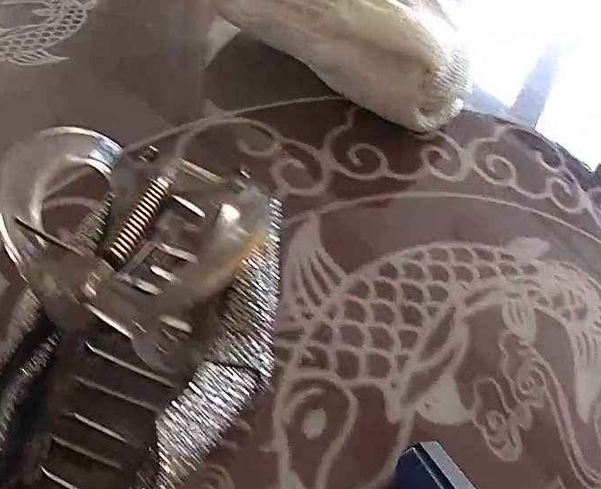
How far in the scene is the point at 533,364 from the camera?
158 mm

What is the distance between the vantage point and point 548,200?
210mm

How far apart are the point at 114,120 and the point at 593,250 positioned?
0.191m

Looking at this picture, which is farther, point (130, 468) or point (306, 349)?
point (306, 349)

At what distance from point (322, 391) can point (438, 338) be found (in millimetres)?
41

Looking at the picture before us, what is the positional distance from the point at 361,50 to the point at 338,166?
0.042m

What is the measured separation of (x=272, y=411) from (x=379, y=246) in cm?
6.6

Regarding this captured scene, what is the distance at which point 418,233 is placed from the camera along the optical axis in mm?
181

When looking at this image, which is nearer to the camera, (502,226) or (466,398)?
(466,398)

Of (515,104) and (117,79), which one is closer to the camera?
(117,79)

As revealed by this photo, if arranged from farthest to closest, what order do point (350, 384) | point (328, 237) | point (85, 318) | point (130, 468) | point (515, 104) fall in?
point (515, 104)
point (328, 237)
point (350, 384)
point (130, 468)
point (85, 318)

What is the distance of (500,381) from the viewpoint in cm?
15.2

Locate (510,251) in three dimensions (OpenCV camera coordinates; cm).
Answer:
(7.6, 0.1, 18.6)

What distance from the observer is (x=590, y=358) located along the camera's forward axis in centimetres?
16.5

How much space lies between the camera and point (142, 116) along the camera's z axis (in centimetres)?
19.3

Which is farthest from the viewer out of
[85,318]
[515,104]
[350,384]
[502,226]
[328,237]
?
[515,104]

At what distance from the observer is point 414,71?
0.187 meters

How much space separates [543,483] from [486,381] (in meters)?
0.035

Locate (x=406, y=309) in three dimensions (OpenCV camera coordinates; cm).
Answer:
(3.2, 1.9, 16.1)

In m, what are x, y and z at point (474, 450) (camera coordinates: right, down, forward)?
(0.049, 0.053, 0.137)

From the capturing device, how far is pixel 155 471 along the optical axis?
91mm

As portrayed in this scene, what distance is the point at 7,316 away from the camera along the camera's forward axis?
13.2 cm

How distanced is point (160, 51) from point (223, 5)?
0.038m
